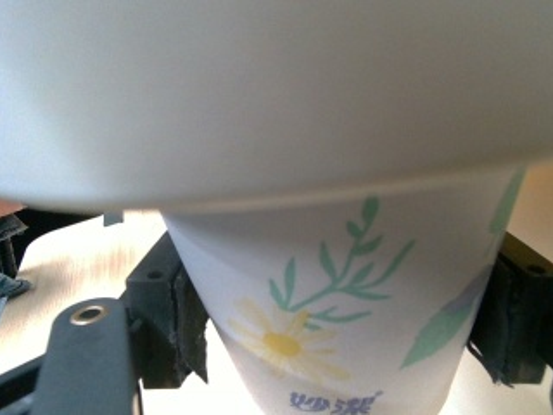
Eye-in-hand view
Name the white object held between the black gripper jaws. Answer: a paper cup
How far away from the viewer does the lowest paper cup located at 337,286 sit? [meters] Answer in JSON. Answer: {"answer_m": 0.054}
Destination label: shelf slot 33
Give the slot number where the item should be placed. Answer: slot 33
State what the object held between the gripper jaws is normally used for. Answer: It is normally used for holding drinks.
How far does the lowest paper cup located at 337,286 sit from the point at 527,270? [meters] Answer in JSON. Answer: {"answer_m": 0.041}
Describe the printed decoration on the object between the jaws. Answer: It has a yellow flower with green leafy sprigs and some purple-blue lettering.
